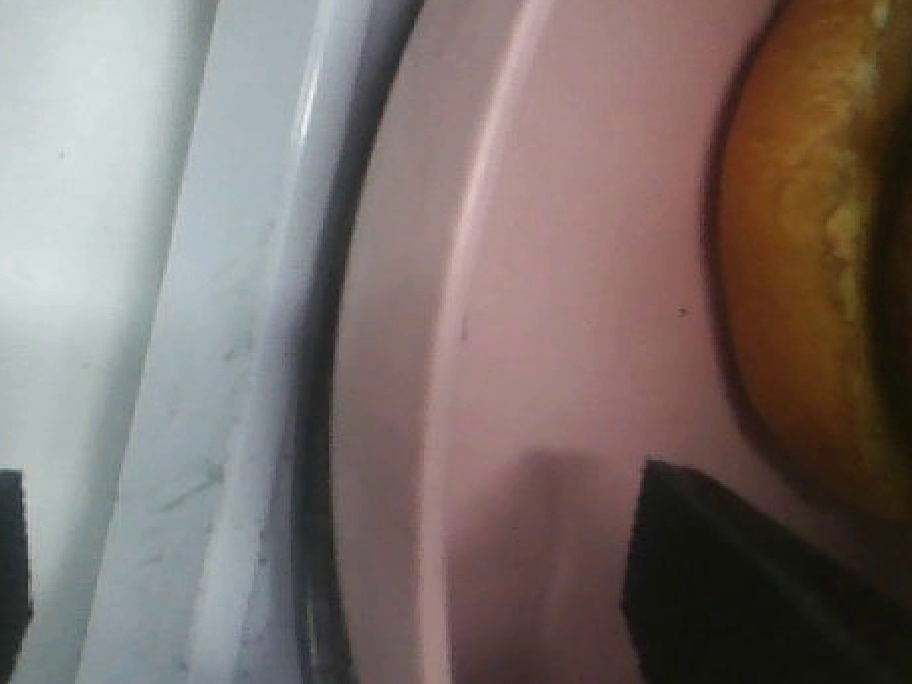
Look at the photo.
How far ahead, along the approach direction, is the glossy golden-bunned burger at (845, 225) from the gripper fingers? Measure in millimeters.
Close to 43mm.
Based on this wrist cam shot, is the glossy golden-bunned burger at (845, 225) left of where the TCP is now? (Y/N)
N
